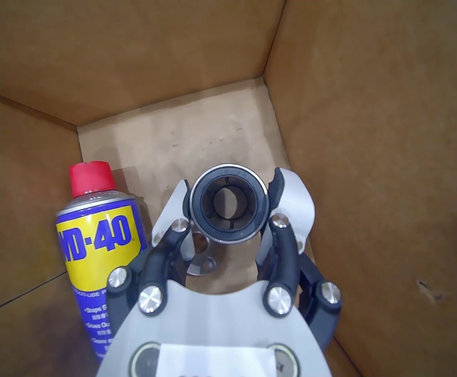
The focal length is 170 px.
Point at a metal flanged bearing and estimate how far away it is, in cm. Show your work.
Pixel: (229, 230)
Endpoints: (197, 228), (261, 179)
Span in pixels = √((261 - 197)² + (228 - 179)²) = 81 px
Physical span ≈ 4.9 cm
Depth = focal length × physical span / span in pixels = 170 × 4.9 / 81 = 10.3 cm
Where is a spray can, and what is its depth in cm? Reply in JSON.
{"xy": [96, 228], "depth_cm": 12.2}
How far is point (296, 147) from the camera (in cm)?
15.2
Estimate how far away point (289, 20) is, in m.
0.104
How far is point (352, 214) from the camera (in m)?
0.102
